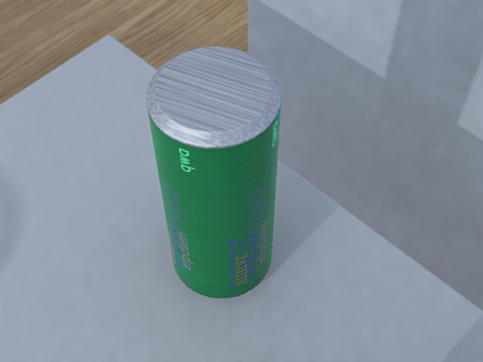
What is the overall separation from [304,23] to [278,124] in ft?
1.025

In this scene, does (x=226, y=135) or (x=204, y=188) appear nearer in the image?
(x=226, y=135)

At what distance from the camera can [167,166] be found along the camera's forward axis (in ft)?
0.938

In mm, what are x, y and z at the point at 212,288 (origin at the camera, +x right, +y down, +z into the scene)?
(-15, 54, 356)

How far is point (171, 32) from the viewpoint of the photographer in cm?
173.8

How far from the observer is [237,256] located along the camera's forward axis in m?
0.332

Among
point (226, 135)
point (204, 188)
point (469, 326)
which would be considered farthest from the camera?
point (469, 326)

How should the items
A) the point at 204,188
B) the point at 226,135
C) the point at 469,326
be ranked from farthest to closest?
the point at 469,326, the point at 204,188, the point at 226,135

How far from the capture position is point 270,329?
1.180 feet

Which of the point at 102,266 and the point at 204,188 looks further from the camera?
the point at 102,266

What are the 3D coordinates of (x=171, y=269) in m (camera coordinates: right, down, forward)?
(-0.037, 0.048, 0.380)

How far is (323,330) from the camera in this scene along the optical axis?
35.9 centimetres

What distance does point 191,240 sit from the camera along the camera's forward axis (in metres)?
0.324

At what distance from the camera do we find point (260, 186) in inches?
11.70

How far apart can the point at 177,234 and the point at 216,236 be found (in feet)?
0.076

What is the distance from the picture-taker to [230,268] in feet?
1.116

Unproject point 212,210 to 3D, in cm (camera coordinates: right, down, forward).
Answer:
(-1.2, 1.2, 29.7)

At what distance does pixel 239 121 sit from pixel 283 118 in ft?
1.398

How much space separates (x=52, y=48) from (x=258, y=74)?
1527mm

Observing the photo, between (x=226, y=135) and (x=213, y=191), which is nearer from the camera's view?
(x=226, y=135)

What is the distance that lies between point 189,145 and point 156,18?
61.67 inches

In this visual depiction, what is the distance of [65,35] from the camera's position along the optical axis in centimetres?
173.5

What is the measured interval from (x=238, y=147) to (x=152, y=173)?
160 millimetres
